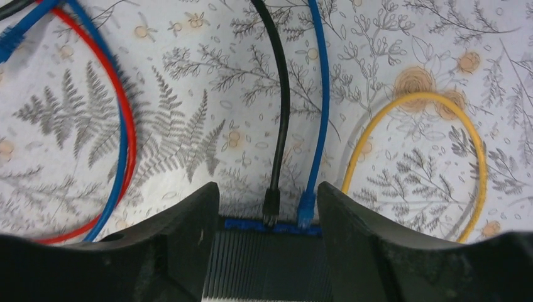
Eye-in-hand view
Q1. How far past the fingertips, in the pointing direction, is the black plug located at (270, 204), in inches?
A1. About 1.2 in.

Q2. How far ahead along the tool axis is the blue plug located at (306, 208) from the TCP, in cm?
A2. About 3.0 cm, forward only.

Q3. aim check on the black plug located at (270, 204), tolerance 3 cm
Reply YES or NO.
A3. NO.

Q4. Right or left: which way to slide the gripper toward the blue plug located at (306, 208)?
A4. I'd say right.

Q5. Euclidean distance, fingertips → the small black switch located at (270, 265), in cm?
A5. It measures 10.8 cm.

